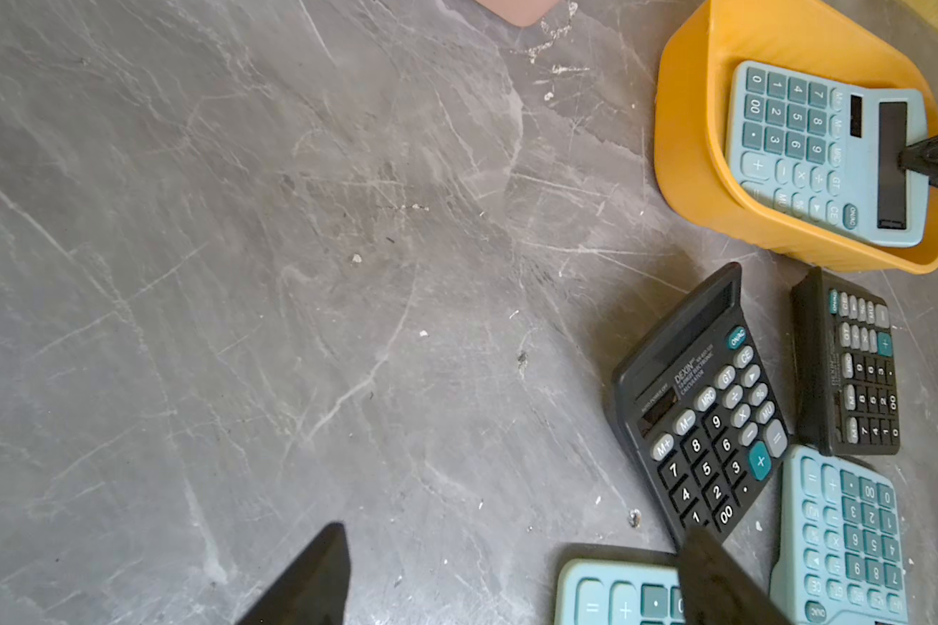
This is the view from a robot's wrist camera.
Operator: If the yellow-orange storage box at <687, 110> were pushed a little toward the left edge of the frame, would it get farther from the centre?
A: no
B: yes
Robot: A
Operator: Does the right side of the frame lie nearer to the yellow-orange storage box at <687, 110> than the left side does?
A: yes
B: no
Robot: A
